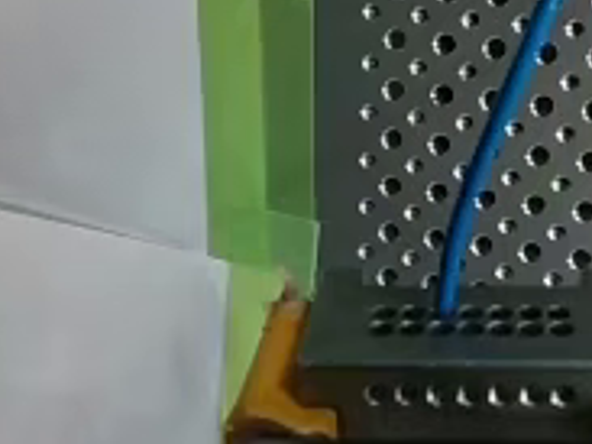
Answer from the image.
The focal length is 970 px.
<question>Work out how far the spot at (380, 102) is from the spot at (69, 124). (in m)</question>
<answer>0.148 meters.</answer>
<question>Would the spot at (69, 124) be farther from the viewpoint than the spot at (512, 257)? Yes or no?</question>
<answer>Yes.</answer>
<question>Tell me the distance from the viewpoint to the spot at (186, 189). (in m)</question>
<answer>0.438 meters.</answer>
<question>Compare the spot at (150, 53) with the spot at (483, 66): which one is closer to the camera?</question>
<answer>The spot at (483, 66).</answer>
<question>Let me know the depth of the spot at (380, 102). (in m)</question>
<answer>0.387 meters.</answer>
